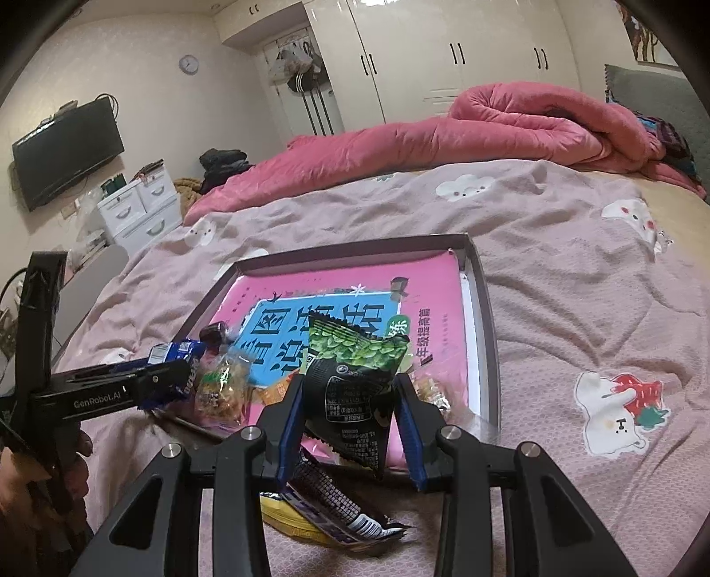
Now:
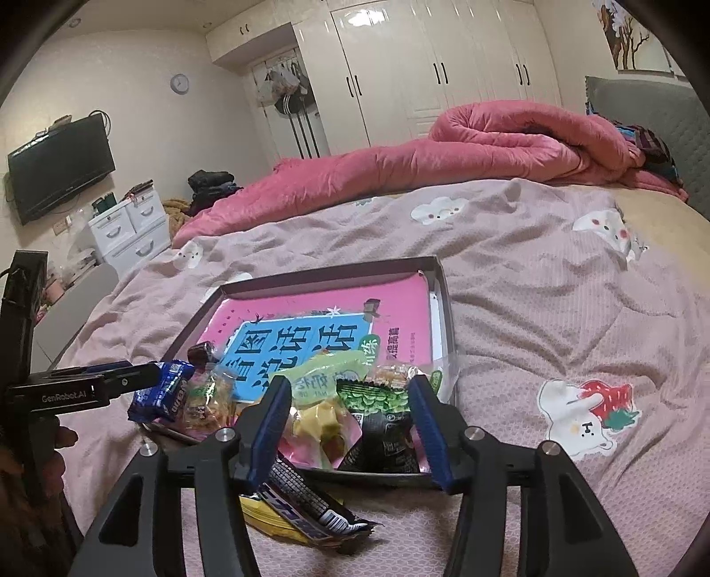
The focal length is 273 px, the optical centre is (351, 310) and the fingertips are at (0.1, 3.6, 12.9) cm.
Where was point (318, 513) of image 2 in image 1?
[349, 518]
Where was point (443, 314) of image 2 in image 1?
[476, 295]
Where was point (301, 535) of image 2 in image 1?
[325, 538]
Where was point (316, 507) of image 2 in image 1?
[347, 511]
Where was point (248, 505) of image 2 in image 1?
[268, 506]
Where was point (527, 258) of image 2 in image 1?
[559, 241]
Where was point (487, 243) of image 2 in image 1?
[518, 224]
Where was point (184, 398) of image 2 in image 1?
[196, 382]
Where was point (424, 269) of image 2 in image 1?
[454, 247]
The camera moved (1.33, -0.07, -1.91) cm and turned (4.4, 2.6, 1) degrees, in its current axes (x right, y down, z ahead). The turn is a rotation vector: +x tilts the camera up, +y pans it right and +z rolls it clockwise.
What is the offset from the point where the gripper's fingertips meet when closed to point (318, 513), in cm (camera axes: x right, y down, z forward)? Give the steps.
In image 1: (349, 518)
Lens distortion: noticeable, but triangulation still works here
Corrected for the turn = (349, 518) rotated by (-4.4, -2.6, -1) degrees = (340, 554)
Disparity in y = 554 − 513 = 41 px
Pixels from centre = 554 − 310 = 244 px
Depth = (focal length × move down − pixels from centre × move ahead) / disparity = (273 × (-0.07) − 244 × (-1.91)) / 41 = (-19.11 − (-466.04)) / 41 = 446.93 / 41 = 10.9 cm
Right of the camera ≈ -1.7 cm
Down from the camera ≈ 10.2 cm
Offset = (right, down, depth) − fingertips = (-1.7, 10.2, 10.9) − (0.1, 3.6, 12.9) = (-1.8, 6.6, -2.0) cm
Is that point where the fingertips would close? no
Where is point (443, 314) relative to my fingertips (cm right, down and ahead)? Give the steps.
In image 1: (476, 295)
Lens distortion: too large to triangulate
Depth by eye ≈ 23.6 cm
Right of the camera ≈ 8.2 cm
Down from the camera ≈ 0.3 cm
Offset = (right, down, depth) − fingertips = (8.2, 0.3, 23.6) − (0.1, 3.6, 12.9) = (8.1, -3.3, 10.7) cm
Is that point where the fingertips would close? no
